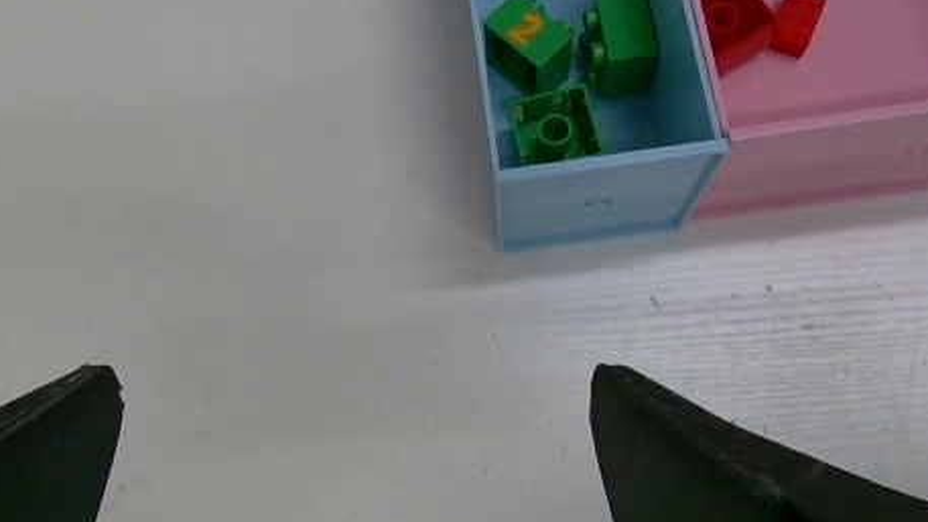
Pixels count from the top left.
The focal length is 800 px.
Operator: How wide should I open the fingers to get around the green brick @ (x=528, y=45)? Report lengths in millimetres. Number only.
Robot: 41
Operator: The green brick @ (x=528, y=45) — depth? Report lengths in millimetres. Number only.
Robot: 314
